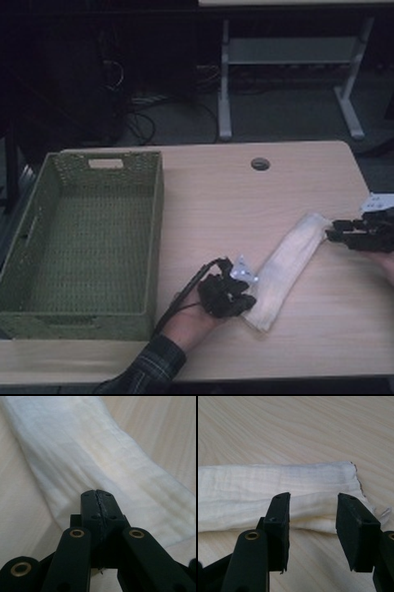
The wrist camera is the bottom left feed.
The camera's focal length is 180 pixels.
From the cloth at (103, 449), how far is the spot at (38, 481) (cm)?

4.9 centimeters

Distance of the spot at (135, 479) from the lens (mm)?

116 millimeters

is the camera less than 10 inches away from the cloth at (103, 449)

Yes

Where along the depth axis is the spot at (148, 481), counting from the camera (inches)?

4.6 inches

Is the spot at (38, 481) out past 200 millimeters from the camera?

No

